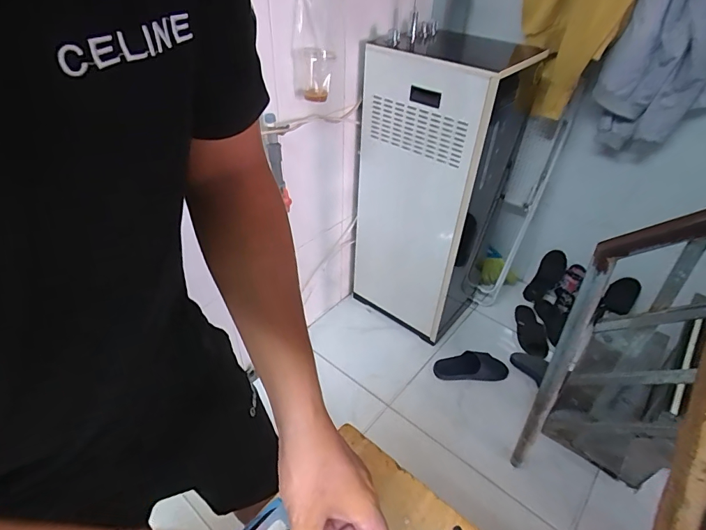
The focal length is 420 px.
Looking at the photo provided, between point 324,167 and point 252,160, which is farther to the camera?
point 324,167

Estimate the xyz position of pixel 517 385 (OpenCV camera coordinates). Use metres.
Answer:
(0.563, 0.411, 1.429)

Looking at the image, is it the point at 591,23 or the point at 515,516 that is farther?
the point at 515,516

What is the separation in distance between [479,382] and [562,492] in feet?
1.285

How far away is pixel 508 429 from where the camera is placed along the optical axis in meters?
1.308

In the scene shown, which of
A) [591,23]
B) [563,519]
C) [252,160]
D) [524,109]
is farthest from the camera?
[524,109]

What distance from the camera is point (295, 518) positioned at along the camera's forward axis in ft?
1.063

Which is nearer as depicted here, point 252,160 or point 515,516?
point 252,160

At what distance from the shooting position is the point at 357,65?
1119mm

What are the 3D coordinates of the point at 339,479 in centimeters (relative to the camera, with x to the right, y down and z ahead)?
(-1.1, 17.2, 33.6)

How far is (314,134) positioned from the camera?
119.7 centimetres

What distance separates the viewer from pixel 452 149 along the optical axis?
1108 mm

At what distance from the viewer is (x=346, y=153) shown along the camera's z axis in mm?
1305

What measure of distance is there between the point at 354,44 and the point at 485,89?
363mm

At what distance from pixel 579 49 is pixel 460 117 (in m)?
0.352

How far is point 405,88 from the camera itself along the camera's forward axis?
43.37 inches

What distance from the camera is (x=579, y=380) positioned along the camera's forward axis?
1.039 meters

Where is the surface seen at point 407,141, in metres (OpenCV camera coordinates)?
(0.153, -0.351, 1.189)

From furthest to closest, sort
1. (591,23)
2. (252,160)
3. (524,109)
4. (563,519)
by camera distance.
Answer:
(524,109) → (563,519) → (591,23) → (252,160)

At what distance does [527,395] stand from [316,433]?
1255 mm

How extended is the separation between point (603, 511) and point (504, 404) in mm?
365

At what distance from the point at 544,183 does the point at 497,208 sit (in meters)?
0.180

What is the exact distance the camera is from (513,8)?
1191mm
